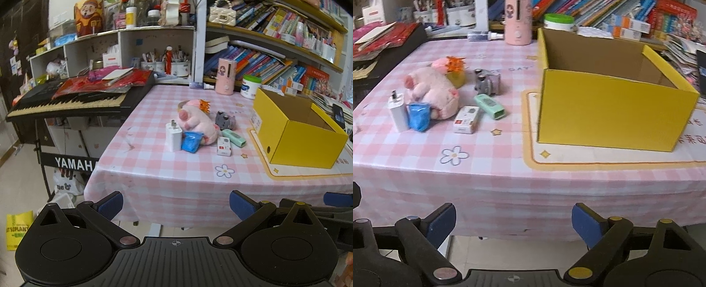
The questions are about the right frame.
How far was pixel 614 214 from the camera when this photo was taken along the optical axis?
355mm

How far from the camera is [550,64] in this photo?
18.94 inches

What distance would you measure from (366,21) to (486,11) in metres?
0.58

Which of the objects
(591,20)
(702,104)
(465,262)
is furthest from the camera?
(465,262)

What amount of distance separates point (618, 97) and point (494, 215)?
0.26 metres

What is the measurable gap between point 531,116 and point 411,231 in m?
0.34

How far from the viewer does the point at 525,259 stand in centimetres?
90.1

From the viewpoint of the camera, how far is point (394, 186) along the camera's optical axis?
1.033ft

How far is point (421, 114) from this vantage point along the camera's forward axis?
33.8 cm

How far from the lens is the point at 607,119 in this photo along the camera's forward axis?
1.036 feet

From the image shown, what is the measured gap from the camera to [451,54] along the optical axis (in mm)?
614

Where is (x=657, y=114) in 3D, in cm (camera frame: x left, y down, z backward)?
(-19.1, -4.4, -30.5)

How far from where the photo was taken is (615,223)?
0.09m

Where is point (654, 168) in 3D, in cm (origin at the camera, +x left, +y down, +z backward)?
(-20.0, 3.7, -32.8)

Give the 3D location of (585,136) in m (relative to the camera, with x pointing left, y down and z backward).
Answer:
(-0.084, -0.010, -0.339)

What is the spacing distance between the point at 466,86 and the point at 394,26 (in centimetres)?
49.9

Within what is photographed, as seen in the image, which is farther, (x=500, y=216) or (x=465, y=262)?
(x=465, y=262)

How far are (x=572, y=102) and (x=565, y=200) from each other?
13.9 centimetres

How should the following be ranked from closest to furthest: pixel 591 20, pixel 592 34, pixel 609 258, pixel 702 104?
pixel 609 258, pixel 702 104, pixel 592 34, pixel 591 20

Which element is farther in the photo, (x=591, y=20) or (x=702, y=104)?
(x=591, y=20)

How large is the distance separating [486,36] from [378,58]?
35.8 centimetres

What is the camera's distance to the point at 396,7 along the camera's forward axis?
761 mm

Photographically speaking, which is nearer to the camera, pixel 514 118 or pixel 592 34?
pixel 514 118
